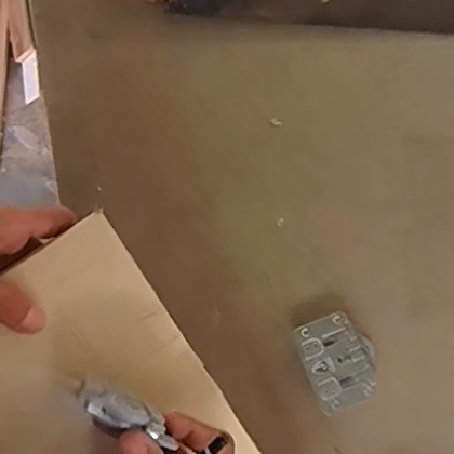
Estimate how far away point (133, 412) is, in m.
0.35
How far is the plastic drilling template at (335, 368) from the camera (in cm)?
56.5
